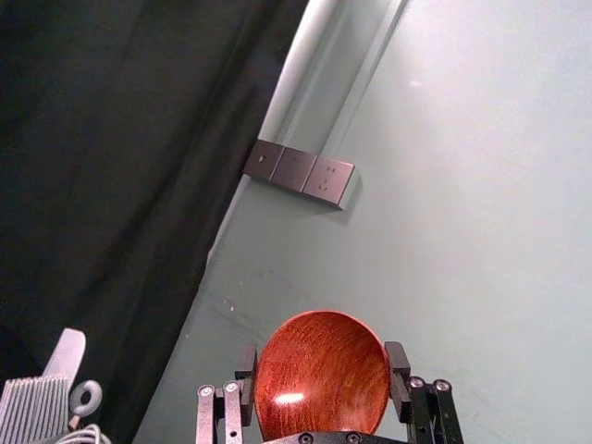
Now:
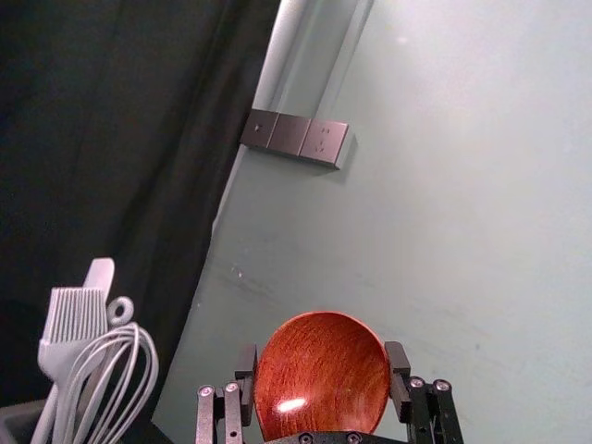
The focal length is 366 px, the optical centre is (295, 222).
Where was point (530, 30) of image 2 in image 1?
[545, 87]
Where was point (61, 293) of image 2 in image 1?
[16, 387]
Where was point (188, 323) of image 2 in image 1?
[174, 354]
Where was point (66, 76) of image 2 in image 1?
[70, 97]
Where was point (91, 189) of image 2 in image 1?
[85, 211]
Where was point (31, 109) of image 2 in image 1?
[31, 129]
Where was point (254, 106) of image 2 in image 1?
[260, 137]
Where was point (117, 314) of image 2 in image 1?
[82, 401]
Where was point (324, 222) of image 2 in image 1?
[323, 263]
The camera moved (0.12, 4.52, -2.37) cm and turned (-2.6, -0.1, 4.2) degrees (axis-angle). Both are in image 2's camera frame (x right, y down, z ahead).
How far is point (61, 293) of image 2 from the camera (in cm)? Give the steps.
Match in image 1: (16, 387)
Lens distortion: small
Corrected for the turn = (16, 387) rotated by (2.6, 0.1, -4.2) degrees = (35, 387)
Shift in y = 387 - 293 = 94 px
Pixels from centre = 387 - 222 = 165 px
Depth = (focal length * move down - pixels from centre * move ahead) / shift = (366 * 4.52 - 165 * (-2.37)) / 94 = (1654.32 - (-391.05)) / 94 = 2045.37 / 94 = 21.8 cm
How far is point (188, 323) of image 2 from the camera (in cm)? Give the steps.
Match in image 1: (174, 354)
Lens distortion: small
Corrected for the turn = (174, 354) rotated by (2.6, 0.1, -4.2) degrees = (186, 344)
Shift in y = 344 - 323 = 21 px
Pixels from centre = 344 - 222 = 122 px
Depth = (focal length * move down - pixels from centre * move ahead) / shift = (366 * 4.52 - 122 * (-2.37)) / 21 = (1654.32 - (-289.14)) / 21 = 1943.46 / 21 = 92.5 cm
